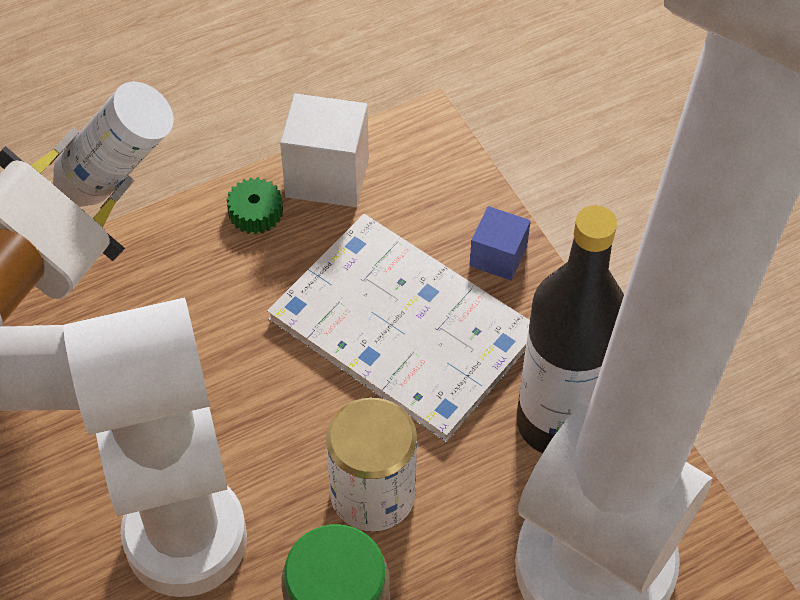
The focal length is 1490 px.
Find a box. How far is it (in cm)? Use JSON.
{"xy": [325, 150], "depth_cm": 140.0}
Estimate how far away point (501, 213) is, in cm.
141.1
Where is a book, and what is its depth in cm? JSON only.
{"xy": [403, 325], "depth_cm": 137.6}
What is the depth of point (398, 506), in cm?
124.9
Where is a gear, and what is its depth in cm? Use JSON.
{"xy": [254, 205], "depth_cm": 144.2}
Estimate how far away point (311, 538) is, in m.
1.127
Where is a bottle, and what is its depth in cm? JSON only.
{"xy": [113, 143], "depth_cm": 121.8}
